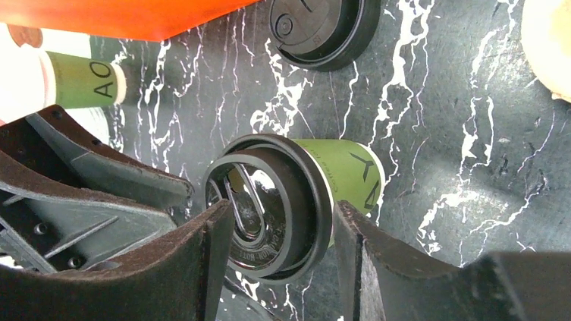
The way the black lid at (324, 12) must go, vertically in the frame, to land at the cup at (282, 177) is down.
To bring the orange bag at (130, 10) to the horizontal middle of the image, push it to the right.
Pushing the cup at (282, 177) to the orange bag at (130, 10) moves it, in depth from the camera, farther
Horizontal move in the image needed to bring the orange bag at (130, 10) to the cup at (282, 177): right.
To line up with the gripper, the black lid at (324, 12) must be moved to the left in this image.
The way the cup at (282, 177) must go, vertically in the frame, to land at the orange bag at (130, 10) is up.
